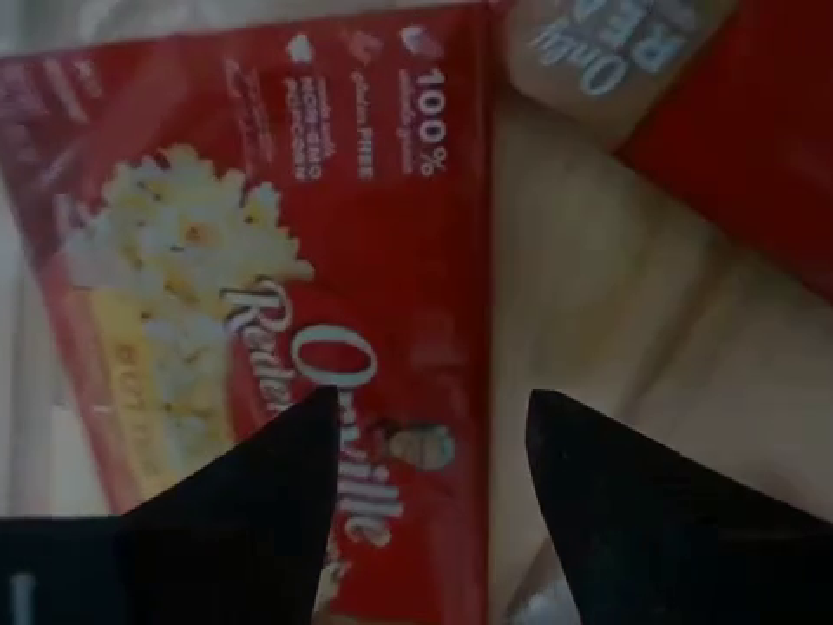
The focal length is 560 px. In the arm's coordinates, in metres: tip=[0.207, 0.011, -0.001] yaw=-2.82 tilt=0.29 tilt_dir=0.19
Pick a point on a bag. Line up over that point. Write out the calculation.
Bag: pixel (273, 313)
Spot straight below the gripper: (447, 404)
Offset right in the picture: about -0.035 m
Offset up in the picture: about 0.018 m
Picture right, in the arm's axes = (cos(yaw), sin(yaw)) = (cos(-2.82), sin(-2.82)) = (-0.949, -0.316)
Picture up, in the arm's axes = (-sin(yaw), cos(yaw)) = (0.316, -0.949)
Move = offset right * picture right + offset up * picture up = -0.035 * (-0.949, -0.316) + 0.018 * (0.316, -0.949) = (0.039, -0.006) m
Target = tip + move = (0.207, 0.011) + (0.039, -0.006) = (0.246, 0.005) m
Length of the move = sqrt(0.039^2 + (-0.006)^2) = 0.039 m
Lined up to begin with (within 0.02 m)? 0.039 >= 0.02, so no
